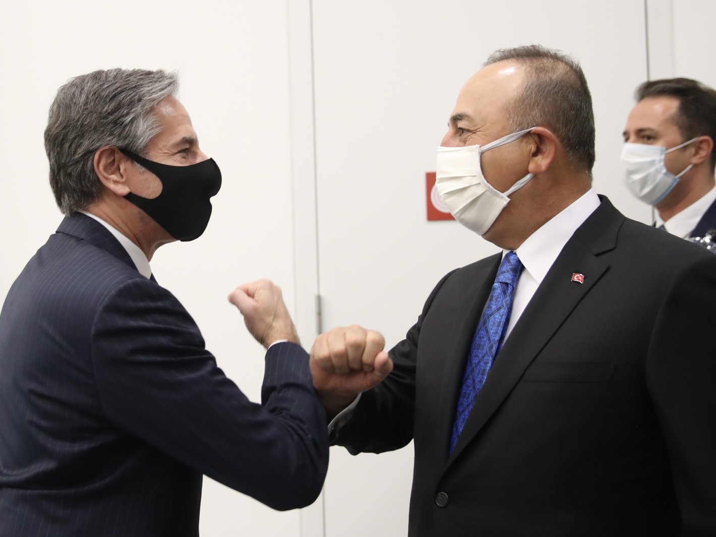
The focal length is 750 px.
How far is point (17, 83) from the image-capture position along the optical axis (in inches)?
125

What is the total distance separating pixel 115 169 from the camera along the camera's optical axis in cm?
145

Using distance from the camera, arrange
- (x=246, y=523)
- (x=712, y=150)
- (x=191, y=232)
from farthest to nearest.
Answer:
(x=246, y=523), (x=712, y=150), (x=191, y=232)

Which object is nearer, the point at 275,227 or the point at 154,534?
the point at 154,534

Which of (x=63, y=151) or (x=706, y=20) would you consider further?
(x=706, y=20)

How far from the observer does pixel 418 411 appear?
1569 millimetres

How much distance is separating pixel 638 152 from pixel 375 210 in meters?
0.96

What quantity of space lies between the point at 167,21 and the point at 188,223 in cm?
180

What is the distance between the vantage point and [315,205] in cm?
291

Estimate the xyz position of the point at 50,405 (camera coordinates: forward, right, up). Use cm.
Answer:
(125, -51, -22)

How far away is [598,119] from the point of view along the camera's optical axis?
2.70 metres

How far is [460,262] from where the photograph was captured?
2.81 m

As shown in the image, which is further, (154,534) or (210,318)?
(210,318)

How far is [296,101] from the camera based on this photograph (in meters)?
2.91

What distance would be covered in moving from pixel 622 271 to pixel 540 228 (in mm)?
214

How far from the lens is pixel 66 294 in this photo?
1248 mm

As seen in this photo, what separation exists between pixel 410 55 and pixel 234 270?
1073mm

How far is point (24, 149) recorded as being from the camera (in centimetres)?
317

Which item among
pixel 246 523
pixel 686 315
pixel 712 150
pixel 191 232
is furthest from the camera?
pixel 246 523

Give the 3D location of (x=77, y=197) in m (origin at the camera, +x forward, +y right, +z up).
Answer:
(1.45, -0.54, 0.14)

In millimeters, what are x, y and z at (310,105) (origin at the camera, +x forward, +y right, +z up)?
(2905, -184, 625)

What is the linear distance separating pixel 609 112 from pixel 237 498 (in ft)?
6.66

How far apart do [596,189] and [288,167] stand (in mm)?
1155
